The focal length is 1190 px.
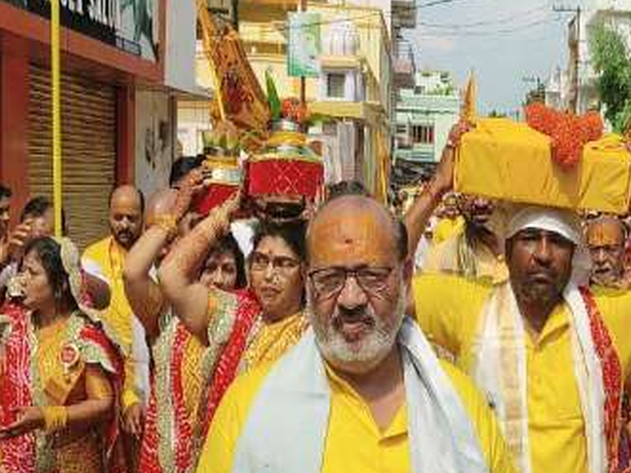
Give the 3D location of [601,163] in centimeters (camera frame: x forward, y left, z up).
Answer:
(344, -84, 22)

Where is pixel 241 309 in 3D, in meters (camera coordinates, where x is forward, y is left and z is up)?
(4.34, 0.26, -0.27)

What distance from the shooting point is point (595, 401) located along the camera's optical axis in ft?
11.0

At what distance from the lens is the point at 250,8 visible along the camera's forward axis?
156ft

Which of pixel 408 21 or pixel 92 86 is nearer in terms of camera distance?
pixel 92 86

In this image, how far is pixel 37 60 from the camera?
13.8m

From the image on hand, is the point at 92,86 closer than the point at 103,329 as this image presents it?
No

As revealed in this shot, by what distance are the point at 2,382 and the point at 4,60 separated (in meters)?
8.32

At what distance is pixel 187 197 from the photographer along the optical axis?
4.70m

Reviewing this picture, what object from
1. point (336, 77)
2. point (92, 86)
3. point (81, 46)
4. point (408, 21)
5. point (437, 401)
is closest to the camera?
point (437, 401)

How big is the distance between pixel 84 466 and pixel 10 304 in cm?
77

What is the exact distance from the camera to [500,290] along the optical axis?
349 cm

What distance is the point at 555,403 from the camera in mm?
3325

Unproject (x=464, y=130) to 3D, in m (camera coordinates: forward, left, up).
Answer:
(3.57, -0.45, 0.32)

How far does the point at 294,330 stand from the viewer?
13.4ft

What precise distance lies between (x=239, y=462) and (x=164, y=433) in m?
2.49

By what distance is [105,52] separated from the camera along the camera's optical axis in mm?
14313

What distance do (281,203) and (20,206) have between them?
916 centimetres

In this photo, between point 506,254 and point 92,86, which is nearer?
point 506,254

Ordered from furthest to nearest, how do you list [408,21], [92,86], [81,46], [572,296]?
[408,21]
[92,86]
[81,46]
[572,296]

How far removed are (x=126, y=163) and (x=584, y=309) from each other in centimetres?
1462

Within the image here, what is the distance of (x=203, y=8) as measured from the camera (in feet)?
18.5

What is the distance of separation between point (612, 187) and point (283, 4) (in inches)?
1763
